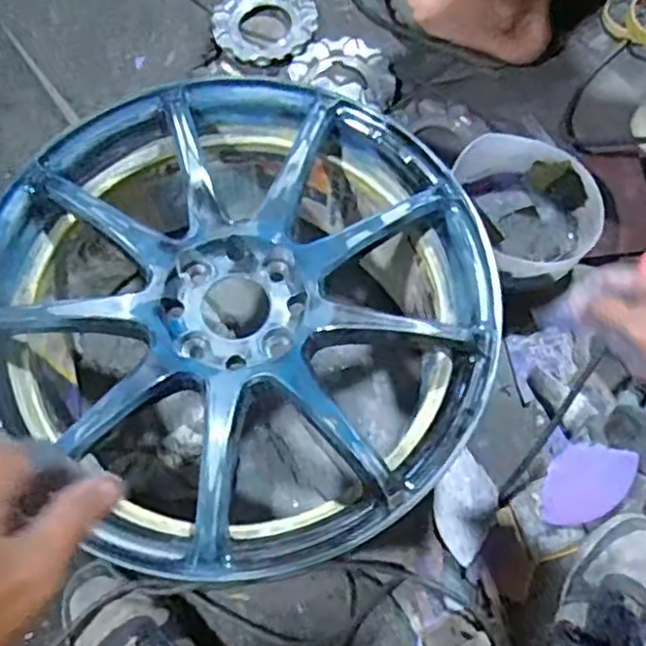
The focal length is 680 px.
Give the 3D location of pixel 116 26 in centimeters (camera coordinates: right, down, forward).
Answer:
(-26.5, -38.0, 87.3)

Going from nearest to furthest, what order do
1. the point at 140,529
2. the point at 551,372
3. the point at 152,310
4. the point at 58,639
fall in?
the point at 140,529 < the point at 152,310 < the point at 58,639 < the point at 551,372

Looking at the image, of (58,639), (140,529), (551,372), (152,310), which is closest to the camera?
(140,529)

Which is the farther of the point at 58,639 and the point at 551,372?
the point at 551,372

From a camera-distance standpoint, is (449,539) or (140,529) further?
(449,539)

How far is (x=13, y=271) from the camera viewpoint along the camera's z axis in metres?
0.581

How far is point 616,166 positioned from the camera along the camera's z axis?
0.769 m

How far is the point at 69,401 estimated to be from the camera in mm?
668

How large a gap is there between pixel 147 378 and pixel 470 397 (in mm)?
252

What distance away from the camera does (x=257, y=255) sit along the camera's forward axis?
23.49 inches

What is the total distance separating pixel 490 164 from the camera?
0.791m

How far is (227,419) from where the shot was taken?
52.3 centimetres

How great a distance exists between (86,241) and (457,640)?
1.691ft

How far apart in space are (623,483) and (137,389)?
1.558ft

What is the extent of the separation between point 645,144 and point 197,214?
0.564m

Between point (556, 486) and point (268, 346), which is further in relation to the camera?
point (556, 486)

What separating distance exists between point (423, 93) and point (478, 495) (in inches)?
19.20

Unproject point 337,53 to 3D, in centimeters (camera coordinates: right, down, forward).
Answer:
(1.8, -33.8, 85.4)

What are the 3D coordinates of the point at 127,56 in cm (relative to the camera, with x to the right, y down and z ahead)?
(-24.7, -33.7, 86.2)

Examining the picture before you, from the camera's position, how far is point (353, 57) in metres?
0.850

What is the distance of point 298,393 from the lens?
0.529m

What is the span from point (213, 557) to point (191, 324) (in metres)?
0.194

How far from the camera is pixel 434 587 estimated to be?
65.6cm
